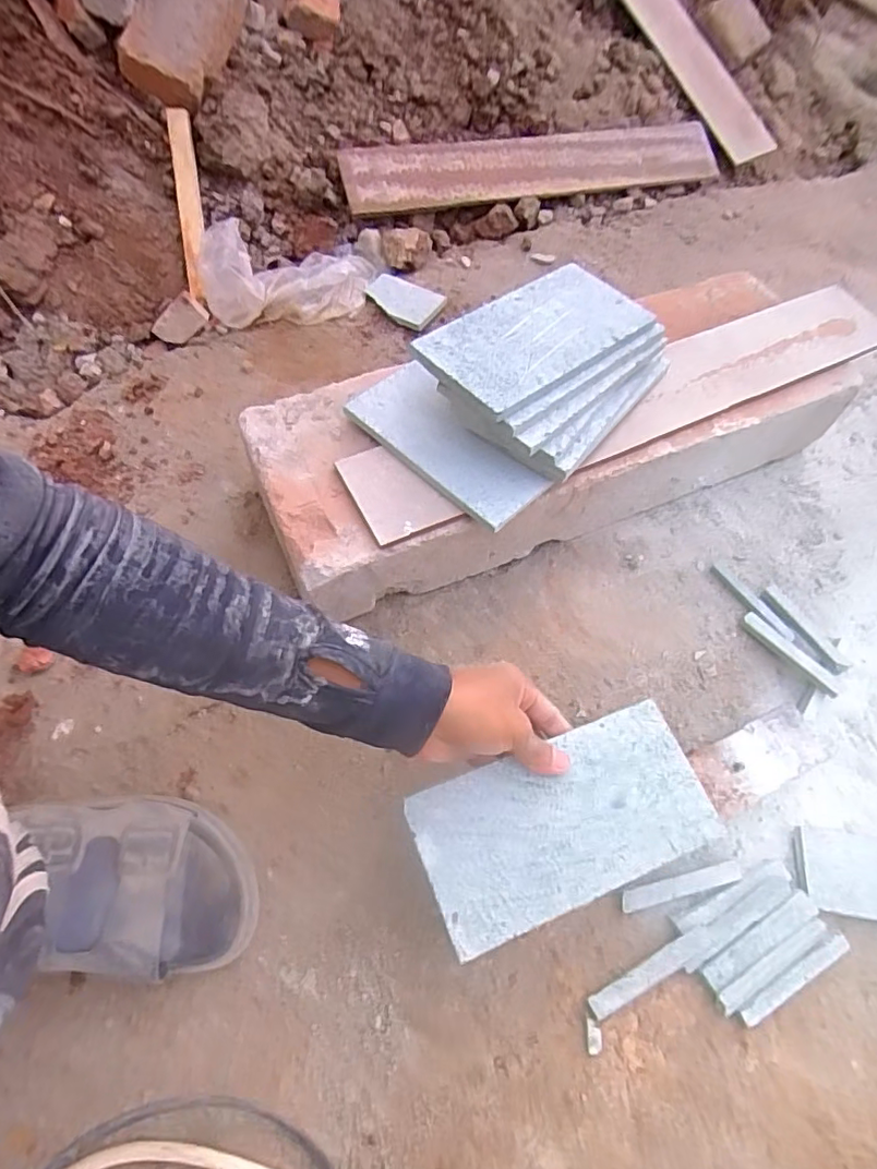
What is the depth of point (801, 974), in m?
0.433
